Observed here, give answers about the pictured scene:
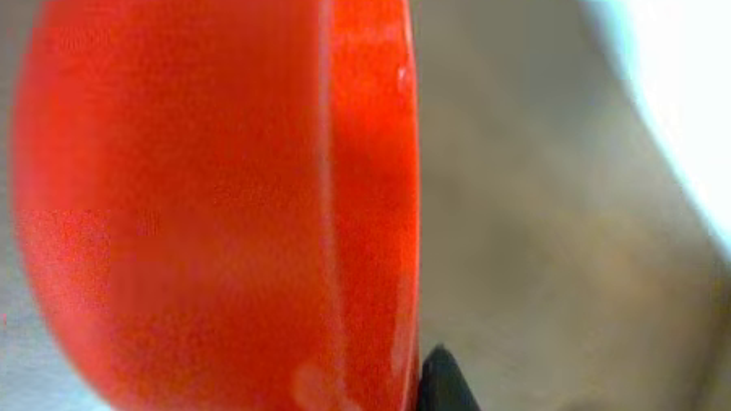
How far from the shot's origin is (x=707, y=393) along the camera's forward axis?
83.5cm

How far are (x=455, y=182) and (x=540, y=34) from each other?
0.111 meters

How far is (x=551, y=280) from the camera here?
1.298 feet

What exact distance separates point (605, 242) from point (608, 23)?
19.5cm

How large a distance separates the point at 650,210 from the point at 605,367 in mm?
167

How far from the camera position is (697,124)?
16.04 inches

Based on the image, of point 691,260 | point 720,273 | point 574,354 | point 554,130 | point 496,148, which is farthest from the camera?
point 720,273

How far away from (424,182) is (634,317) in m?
0.390

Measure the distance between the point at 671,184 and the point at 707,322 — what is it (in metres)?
0.365

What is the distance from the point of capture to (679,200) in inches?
21.87

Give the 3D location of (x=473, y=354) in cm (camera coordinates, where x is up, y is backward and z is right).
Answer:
(-9.9, -34.6, 7.2)

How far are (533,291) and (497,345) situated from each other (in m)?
0.049

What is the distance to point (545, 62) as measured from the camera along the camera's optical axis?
12.79 inches

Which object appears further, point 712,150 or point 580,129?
point 712,150

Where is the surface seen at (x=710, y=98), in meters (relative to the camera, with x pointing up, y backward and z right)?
(0.080, -0.363, 0.257)

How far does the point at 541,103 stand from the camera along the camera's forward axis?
333 millimetres

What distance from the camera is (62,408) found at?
188 millimetres

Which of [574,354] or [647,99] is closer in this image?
[647,99]

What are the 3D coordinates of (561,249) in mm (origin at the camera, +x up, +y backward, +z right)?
(-34, -394, 151)

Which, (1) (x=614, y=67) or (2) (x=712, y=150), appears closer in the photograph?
(1) (x=614, y=67)

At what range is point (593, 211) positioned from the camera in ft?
1.368

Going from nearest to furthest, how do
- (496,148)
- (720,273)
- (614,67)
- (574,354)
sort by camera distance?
(496,148)
(614,67)
(574,354)
(720,273)

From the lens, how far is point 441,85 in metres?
0.268
